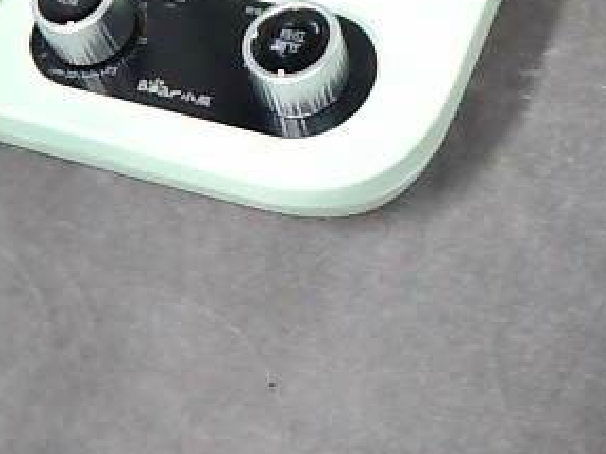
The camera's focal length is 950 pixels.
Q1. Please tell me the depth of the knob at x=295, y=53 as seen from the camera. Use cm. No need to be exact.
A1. approx. 31 cm

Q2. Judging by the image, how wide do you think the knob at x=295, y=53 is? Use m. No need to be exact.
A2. approx. 0.03 m

